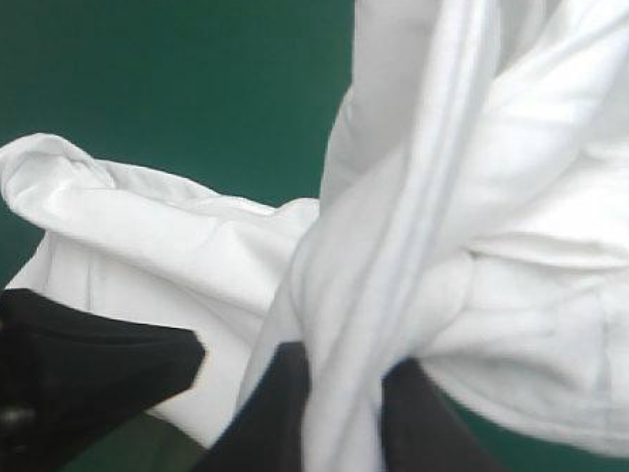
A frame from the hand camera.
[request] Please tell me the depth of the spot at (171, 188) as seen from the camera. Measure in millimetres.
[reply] 427 mm
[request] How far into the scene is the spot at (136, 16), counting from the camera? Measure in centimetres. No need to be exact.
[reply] 51 cm
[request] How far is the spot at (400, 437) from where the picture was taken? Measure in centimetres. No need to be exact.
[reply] 9 cm
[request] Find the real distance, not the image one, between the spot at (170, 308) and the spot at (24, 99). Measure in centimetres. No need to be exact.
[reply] 24 cm
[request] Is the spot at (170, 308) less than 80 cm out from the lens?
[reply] Yes
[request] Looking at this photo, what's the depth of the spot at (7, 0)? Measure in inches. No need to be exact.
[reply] 23 in
